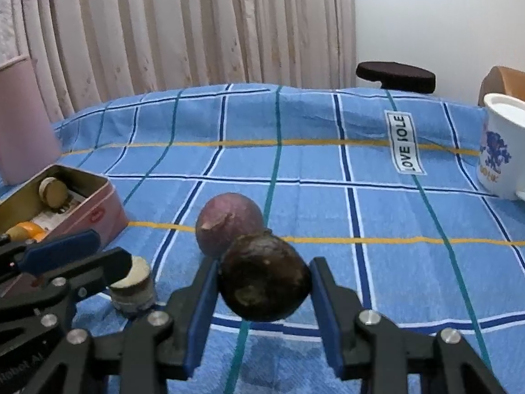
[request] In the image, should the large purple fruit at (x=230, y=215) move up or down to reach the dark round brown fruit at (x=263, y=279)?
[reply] Down.
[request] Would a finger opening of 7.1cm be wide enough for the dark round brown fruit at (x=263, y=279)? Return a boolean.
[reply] True
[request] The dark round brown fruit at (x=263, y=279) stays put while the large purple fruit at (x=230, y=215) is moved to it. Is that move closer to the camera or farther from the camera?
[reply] Closer.
